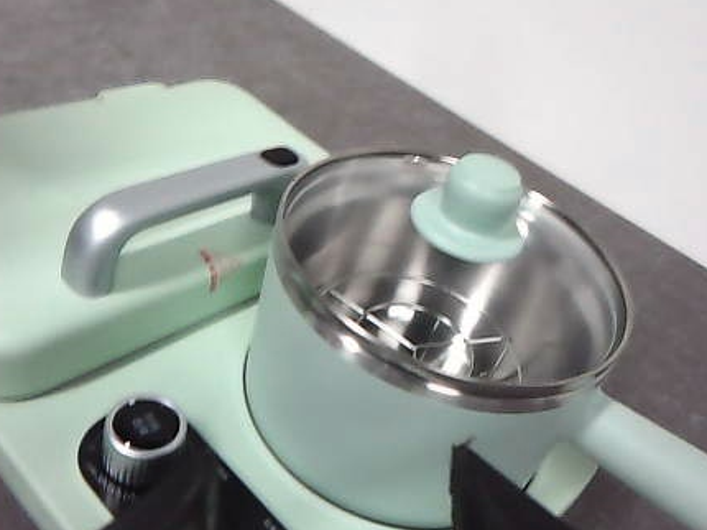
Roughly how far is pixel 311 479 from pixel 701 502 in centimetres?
15.5

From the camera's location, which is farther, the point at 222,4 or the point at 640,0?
the point at 222,4

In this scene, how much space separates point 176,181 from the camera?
34.1 cm

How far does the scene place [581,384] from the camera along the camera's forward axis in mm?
280

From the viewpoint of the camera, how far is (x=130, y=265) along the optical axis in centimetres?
33.8

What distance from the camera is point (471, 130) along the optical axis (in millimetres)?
753

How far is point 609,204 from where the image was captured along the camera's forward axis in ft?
2.30

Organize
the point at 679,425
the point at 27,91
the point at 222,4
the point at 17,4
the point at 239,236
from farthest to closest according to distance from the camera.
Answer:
the point at 222,4
the point at 17,4
the point at 27,91
the point at 679,425
the point at 239,236

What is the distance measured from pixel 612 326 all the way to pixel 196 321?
19.6cm

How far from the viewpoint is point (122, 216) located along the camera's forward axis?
31.9 centimetres

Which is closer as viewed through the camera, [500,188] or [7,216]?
[500,188]

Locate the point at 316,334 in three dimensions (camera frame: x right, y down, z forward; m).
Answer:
(-0.014, 0.026, 0.277)

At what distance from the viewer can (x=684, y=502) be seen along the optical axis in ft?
0.96

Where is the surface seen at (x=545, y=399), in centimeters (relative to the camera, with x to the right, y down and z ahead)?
(7.0, 4.9, 27.3)

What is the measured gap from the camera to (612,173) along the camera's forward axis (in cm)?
69.2

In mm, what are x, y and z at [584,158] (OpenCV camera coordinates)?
(215, -99, 705)

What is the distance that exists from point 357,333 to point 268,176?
12.7cm

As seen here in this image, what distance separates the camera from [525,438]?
284 millimetres

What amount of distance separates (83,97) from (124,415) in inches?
15.68

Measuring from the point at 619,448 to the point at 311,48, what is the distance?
0.61m

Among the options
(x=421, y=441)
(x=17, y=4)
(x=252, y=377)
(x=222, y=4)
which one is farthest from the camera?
(x=222, y=4)

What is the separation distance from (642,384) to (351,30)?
0.51 metres

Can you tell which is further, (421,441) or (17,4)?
(17,4)
